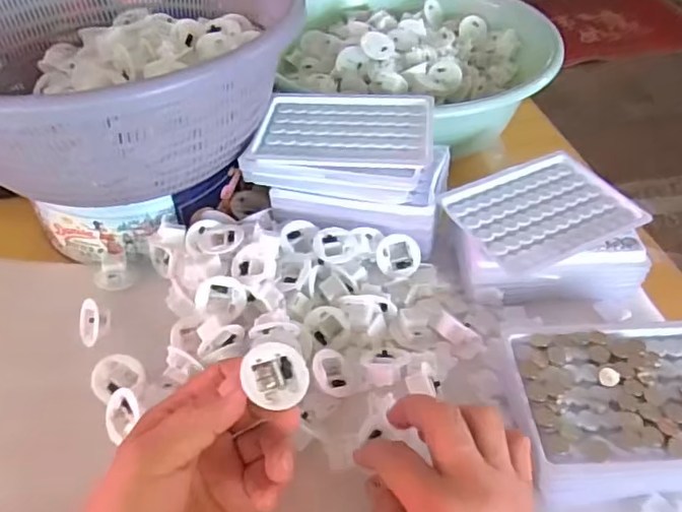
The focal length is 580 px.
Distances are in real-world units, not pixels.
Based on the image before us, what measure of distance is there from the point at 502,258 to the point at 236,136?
20.7cm

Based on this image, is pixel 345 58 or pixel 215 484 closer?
pixel 215 484

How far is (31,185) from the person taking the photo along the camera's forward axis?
391mm

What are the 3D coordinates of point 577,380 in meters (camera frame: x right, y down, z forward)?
(0.142, 0.074, 0.347)

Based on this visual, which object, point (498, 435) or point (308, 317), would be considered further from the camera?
point (308, 317)

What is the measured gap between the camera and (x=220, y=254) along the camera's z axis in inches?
16.25

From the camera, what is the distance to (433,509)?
0.26 metres

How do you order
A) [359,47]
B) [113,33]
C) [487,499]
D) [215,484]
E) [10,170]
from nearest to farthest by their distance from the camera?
[487,499] < [215,484] < [10,170] < [113,33] < [359,47]

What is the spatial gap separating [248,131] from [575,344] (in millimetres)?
266

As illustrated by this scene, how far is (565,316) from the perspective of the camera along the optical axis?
43.0 cm

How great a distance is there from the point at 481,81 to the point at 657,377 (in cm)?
32.9

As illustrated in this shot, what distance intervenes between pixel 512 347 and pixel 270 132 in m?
0.23

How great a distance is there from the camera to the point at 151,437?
0.868ft

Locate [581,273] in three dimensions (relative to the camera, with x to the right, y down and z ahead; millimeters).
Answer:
(171, 13, 413)

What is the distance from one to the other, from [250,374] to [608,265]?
278 mm

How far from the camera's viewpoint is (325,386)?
369mm

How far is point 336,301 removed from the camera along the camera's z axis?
414 millimetres

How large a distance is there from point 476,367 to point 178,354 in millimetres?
200

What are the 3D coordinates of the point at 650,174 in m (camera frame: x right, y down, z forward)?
(0.884, -0.234, 1.661)

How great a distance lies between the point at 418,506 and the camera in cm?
26.5

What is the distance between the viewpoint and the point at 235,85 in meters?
0.38

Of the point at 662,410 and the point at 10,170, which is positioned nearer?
the point at 662,410

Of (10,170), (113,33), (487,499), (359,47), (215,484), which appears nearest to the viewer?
(487,499)
